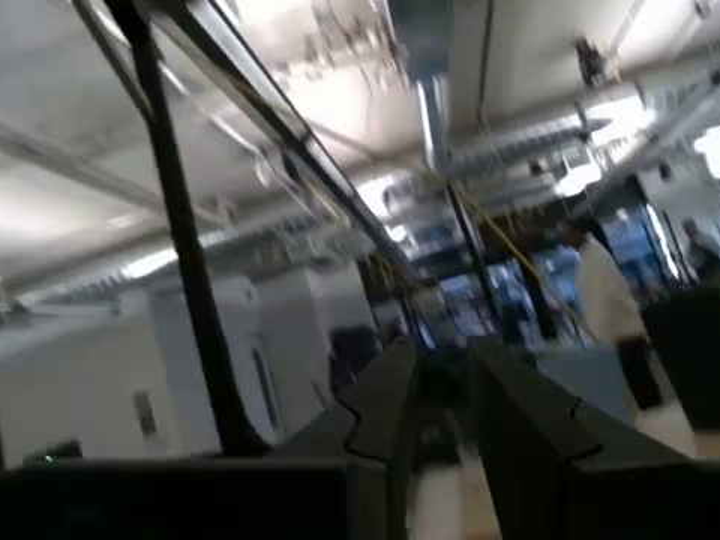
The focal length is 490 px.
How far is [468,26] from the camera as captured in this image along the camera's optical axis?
3.216 meters

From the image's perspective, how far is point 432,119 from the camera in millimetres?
3639

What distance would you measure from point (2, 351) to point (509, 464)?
6.065m

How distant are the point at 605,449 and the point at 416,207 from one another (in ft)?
18.082

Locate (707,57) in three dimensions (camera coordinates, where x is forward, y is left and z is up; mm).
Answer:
(4160, -3179, 1949)

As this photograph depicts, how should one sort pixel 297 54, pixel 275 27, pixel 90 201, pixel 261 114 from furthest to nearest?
pixel 90 201 > pixel 297 54 > pixel 275 27 > pixel 261 114

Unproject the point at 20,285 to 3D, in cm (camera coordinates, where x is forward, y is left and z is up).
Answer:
(481.2, 316.5, -14.9)

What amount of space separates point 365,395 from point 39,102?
3.484 metres

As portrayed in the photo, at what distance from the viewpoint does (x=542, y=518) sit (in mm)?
67

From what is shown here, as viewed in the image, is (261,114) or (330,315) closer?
(261,114)

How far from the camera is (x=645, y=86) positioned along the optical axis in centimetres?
421.8

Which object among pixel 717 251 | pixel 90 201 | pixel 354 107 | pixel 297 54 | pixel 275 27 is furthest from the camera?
pixel 717 251

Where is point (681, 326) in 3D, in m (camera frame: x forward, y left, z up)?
(0.429, -0.302, -0.053)

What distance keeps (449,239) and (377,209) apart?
0.920 meters

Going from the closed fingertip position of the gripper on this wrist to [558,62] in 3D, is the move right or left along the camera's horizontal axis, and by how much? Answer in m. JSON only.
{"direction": "right", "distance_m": 1.610}

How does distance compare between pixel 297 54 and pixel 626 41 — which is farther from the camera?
pixel 626 41

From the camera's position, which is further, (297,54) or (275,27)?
(297,54)

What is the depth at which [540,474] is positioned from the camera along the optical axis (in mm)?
67

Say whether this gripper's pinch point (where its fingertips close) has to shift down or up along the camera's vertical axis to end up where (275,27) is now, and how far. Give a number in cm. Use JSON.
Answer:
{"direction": "up", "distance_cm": 138.8}

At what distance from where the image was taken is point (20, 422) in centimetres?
486.3

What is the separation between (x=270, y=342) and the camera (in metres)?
5.403

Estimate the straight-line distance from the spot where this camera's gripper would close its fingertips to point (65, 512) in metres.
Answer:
0.083

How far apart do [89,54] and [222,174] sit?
5.335 feet

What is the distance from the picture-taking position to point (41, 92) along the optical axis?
111.52 inches

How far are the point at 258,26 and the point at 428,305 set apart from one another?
2990mm

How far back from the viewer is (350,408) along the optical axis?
0.234ft

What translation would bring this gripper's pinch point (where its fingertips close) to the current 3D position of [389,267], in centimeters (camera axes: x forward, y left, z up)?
(536.2, -31.7, 4.3)
